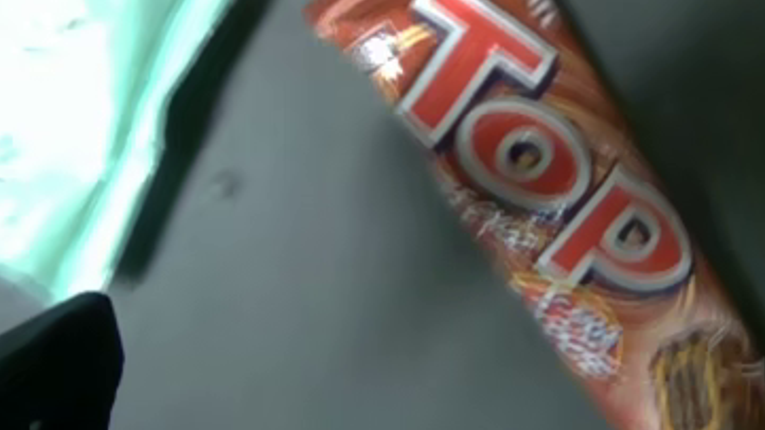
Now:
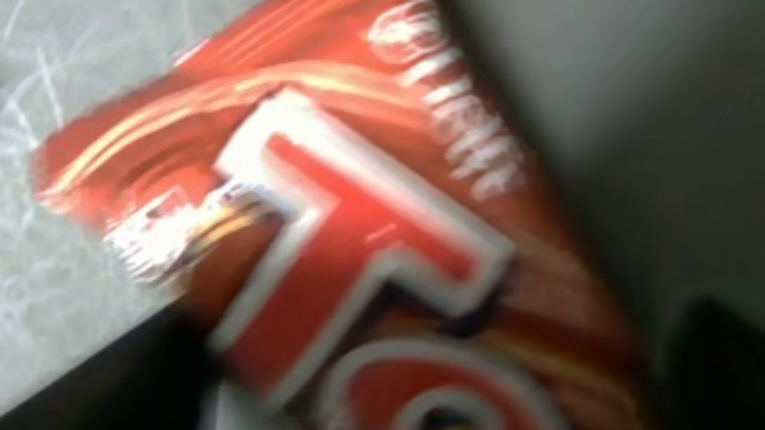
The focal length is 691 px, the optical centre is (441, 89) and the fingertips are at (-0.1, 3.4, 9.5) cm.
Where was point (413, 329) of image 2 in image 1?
[508, 94]
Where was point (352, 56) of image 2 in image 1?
out of view
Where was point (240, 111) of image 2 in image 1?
out of view
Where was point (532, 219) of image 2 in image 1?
[567, 42]
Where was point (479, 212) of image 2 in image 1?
[541, 35]
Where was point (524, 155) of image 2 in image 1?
[561, 13]
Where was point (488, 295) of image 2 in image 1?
[546, 75]
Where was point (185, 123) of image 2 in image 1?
out of view
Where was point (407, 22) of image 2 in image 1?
out of view
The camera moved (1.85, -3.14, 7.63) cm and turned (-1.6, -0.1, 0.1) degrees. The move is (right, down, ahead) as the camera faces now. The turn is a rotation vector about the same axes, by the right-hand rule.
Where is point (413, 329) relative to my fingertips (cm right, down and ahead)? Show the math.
In image 1: (508, 94)
Lens distortion: small
Without the rotation = (508, 94) rotated by (1.6, 0.1, -0.1) degrees = (509, 75)
Shift in y = 75 - 329 = -254 px
Pixels from centre = 75 - 89 = -14 px
Depth = (focal length * move down - pixels from centre * move ahead) / shift = (691 * (-3.14) - (-14) * 7.63) / (-254) = (-2169.74 - (-106.82)) / (-254) = -2062.92 / (-254) = 8.1 cm
Right of the camera = (x - centre x) * depth / focal length = (413 - 441) * 8.1 / 691 = -0.3 cm
Down from the camera = (y - centre y) * depth / focal length = (329 - 89) * 8.1 / 691 = 2.8 cm
Offset = (right, down, depth) - fingertips = (-0.3, 2.8, 8.1) - (-0.1, 3.4, 9.5) = (-0.2, -0.6, -1.4) cm
Between the fingers? maybe
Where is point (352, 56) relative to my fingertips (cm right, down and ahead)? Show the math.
In image 1: out of view, so can't triangulate
Depth: about 8.0 cm
Right of the camera = (x - centre x) * depth / focal length = (352 - 441) * 8.0 / 691 = -1.0 cm
Down from the camera = (y - centre y) * depth / focal length = (56 - 89) * 8.0 / 691 = -0.4 cm
Offset = (right, down, depth) - fingertips = (-1.0, -0.4, 8.0) - (-0.1, 3.4, 9.5) = (-0.9, -3.8, -1.5) cm
Between the fingers? no
